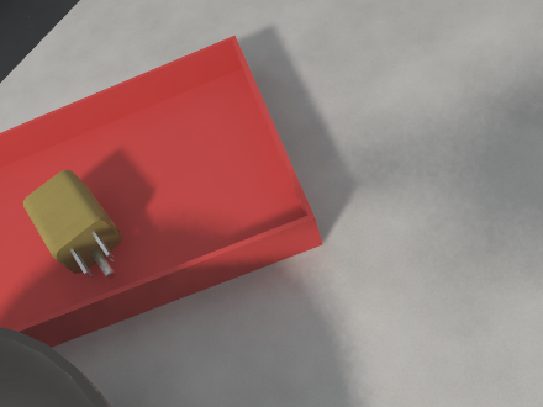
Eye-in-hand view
**Question:** closer one? the point at (x=460, y=231) / the tray at (x=149, y=175)
[A] the tray at (x=149, y=175)
[B] the point at (x=460, y=231)
**Answer:** B

**Question:** closer one? the point at (x=73, y=4) / the point at (x=525, y=321)
[A] the point at (x=73, y=4)
[B] the point at (x=525, y=321)
**Answer:** B

**Question:** closer one? the point at (x=205, y=38) / the plug at (x=73, y=223)
[A] the point at (x=205, y=38)
[B] the plug at (x=73, y=223)
**Answer:** B

